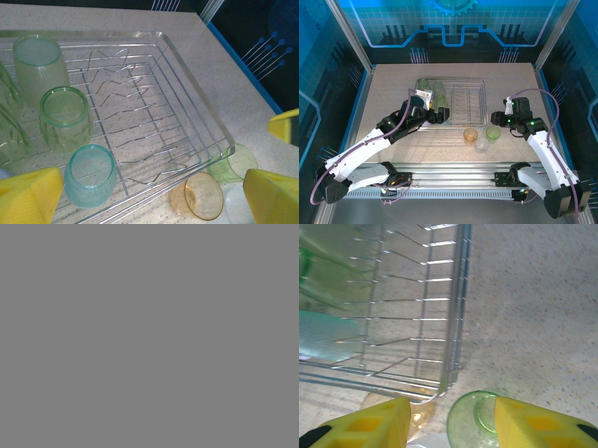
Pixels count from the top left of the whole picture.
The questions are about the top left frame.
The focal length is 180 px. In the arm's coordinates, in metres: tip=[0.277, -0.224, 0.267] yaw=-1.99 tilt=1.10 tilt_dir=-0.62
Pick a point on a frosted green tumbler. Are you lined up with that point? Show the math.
Frosted green tumbler: at (36, 65)
Where the gripper would land if lowered straight down: (98, 211)
Offset right in the image ≈ -0.117 m
Offset up in the image ≈ 0.155 m
Image right, in the arm's axes = (cos(yaw), sin(yaw)) = (cos(-1.99), sin(-1.99)) = (-0.407, -0.913)
Image up, in the arm's axes = (-sin(yaw), cos(yaw)) = (0.913, -0.407)
Move = offset right * image right + offset up * image up = -0.117 * (-0.407, -0.913) + 0.155 * (0.913, -0.407) = (0.189, 0.044) m
Target = tip + move = (0.277, -0.224) + (0.189, 0.044) = (0.466, -0.180) m
Distance to move = sqrt(0.189^2 + 0.044^2) = 0.194 m
Lined up (within 0.02 m)? 0.194 >= 0.02, so no
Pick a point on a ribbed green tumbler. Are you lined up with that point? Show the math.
Ribbed green tumbler: at (64, 119)
Where the gripper would land if lowered straight down: (98, 211)
Offset right in the image ≈ -0.068 m
Offset up in the image ≈ 0.099 m
Image right, in the arm's axes = (cos(yaw), sin(yaw)) = (cos(-1.99), sin(-1.99)) = (-0.407, -0.913)
Image up, in the arm's axes = (-sin(yaw), cos(yaw)) = (0.913, -0.407)
Move = offset right * image right + offset up * image up = -0.068 * (-0.407, -0.913) + 0.099 * (0.913, -0.407) = (0.118, 0.022) m
Target = tip + move = (0.277, -0.224) + (0.118, 0.022) = (0.395, -0.202) m
Distance to move = sqrt(0.118^2 + 0.022^2) = 0.120 m
Lined up (within 0.02 m)? 0.120 >= 0.02, so no
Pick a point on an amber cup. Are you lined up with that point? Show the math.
Amber cup: at (196, 196)
Where the gripper would land if lowered straight down: (98, 211)
Offset right in the image ≈ 0.189 m
Offset up in the image ≈ 0.038 m
Image right, in the arm's axes = (cos(yaw), sin(yaw)) = (cos(-1.99), sin(-1.99)) = (-0.407, -0.913)
Image up, in the arm's axes = (-sin(yaw), cos(yaw)) = (0.913, -0.407)
Move = offset right * image right + offset up * image up = 0.189 * (-0.407, -0.913) + 0.038 * (0.913, -0.407) = (-0.042, -0.188) m
Target = tip + move = (0.277, -0.224) + (-0.042, -0.188) = (0.235, -0.412) m
Distance to move = sqrt((-0.042)^2 + (-0.188)^2) = 0.193 m
Lined up (within 0.02 m)? 0.193 >= 0.02, so no
